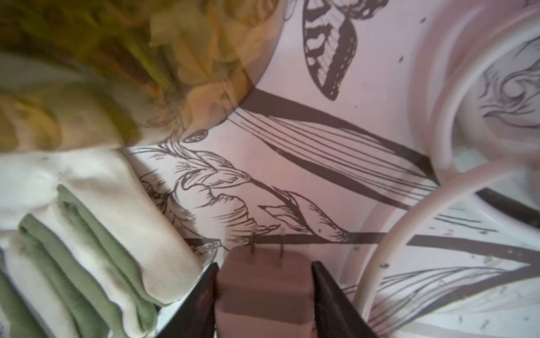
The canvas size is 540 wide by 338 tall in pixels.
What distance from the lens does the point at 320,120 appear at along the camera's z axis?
0.092 meters

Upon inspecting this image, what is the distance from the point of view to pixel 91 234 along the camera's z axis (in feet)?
0.326

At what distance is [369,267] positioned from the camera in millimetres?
88

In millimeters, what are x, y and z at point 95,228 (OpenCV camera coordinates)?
(-87, 30, 98)

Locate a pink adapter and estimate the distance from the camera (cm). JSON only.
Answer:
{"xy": [263, 288], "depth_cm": 7.7}

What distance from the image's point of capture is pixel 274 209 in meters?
0.099

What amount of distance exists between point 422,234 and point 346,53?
0.088 m

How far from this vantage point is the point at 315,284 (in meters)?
0.087

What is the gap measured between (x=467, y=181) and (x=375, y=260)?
4.7 cm

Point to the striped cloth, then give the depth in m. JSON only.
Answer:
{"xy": [87, 222], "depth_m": 0.099}

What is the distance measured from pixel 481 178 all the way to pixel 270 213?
0.283 feet

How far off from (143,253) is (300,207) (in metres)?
0.084

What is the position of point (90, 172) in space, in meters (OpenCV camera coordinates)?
(-0.089, 0.003, 0.097)

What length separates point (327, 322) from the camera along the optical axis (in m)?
0.079

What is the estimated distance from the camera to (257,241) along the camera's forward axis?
0.101m

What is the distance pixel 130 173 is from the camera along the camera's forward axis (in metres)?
0.099
